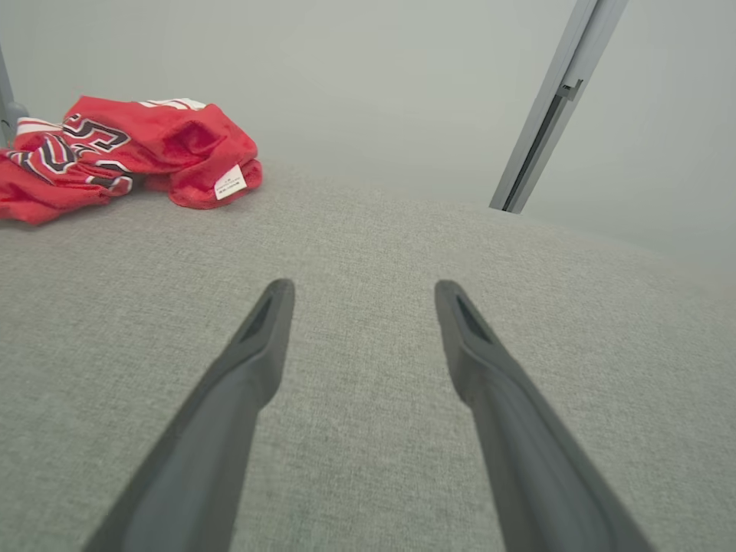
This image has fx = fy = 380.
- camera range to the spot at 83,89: 69.1 centimetres
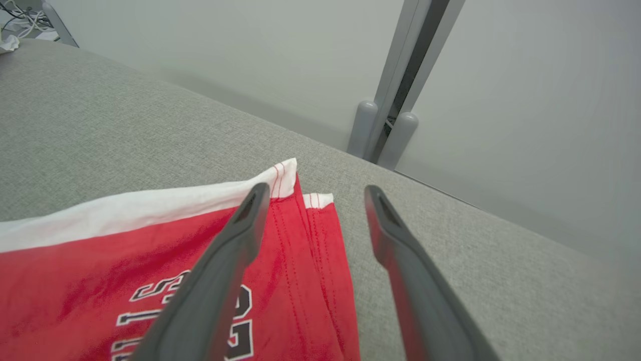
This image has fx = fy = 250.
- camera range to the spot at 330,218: 18.8 centimetres
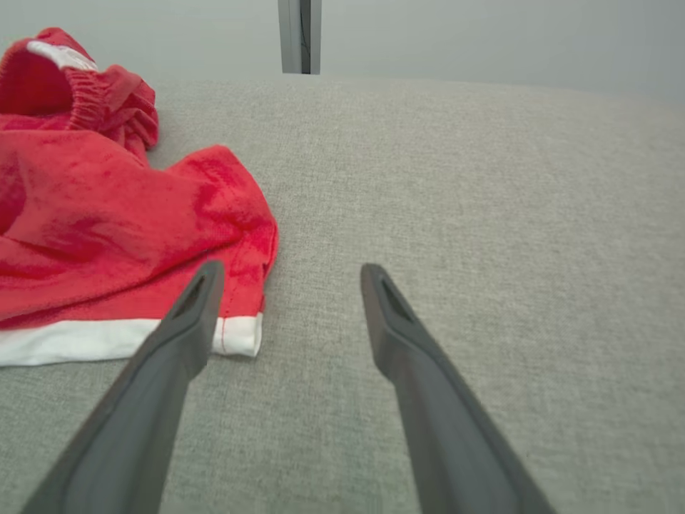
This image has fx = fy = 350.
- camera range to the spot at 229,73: 62.5 centimetres
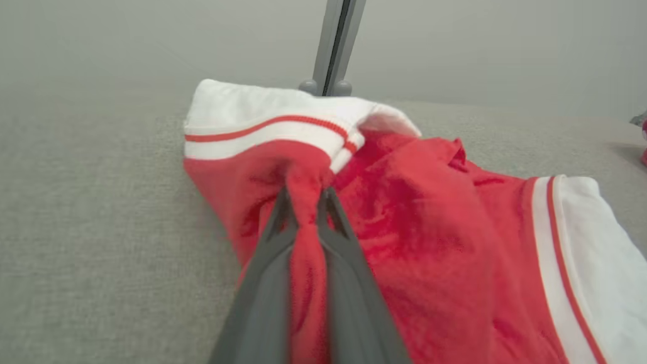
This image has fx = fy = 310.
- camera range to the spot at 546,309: 16.0 centimetres
